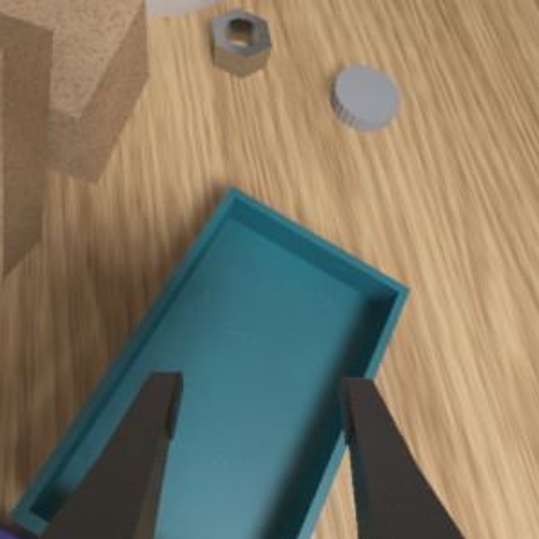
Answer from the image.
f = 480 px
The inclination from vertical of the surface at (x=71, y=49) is 90°.
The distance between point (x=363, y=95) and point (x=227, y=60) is 0.096 metres.
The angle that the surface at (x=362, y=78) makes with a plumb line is 90°.
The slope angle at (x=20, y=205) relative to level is 90°.
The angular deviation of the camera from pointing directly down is 22°.
